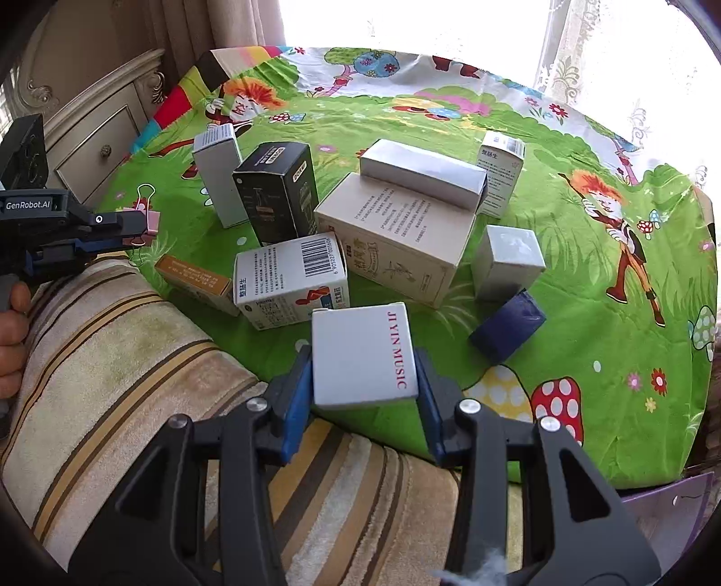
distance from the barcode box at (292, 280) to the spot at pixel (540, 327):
17.9 cm
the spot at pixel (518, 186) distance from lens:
27.2 cm
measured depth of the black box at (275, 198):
15.7 cm
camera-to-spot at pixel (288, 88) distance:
43.6 cm
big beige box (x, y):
(392, 235)
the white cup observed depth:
not found
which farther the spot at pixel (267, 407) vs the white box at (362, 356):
the white box at (362, 356)
